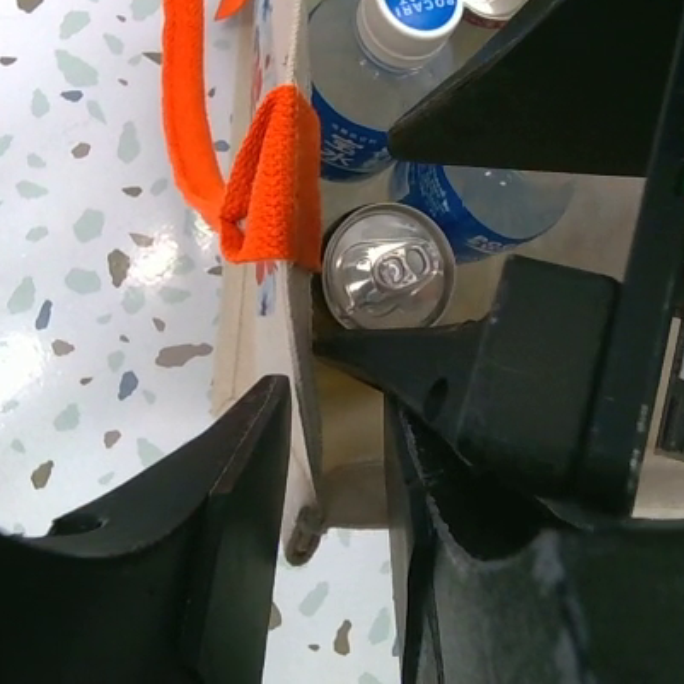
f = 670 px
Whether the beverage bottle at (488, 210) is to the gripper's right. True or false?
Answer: True.
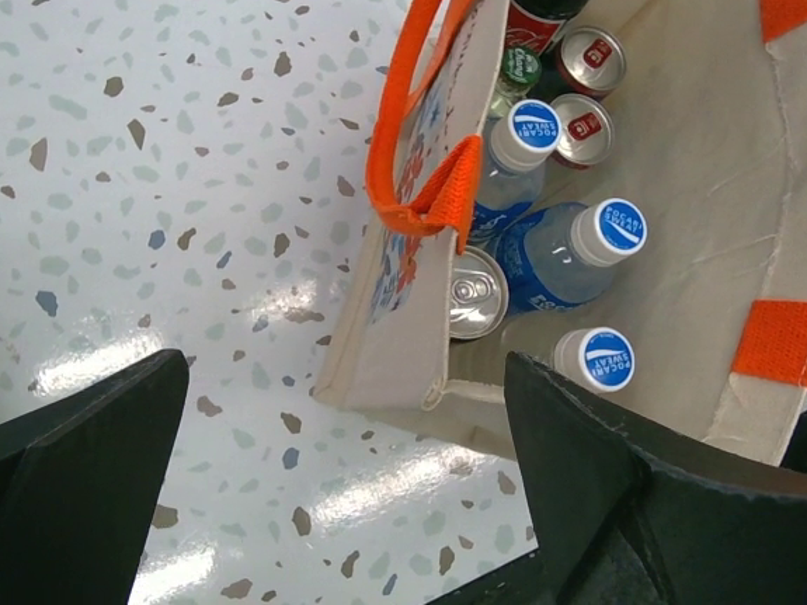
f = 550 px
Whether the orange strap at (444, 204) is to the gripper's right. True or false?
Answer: True.
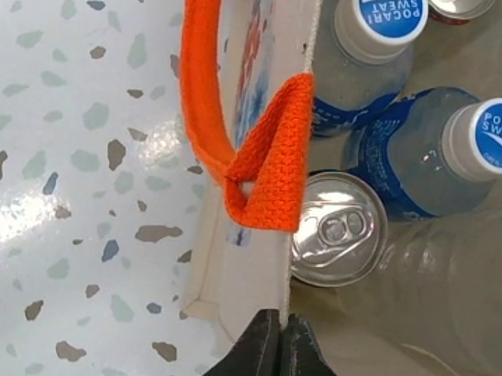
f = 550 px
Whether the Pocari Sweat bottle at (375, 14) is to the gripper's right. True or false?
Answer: True.
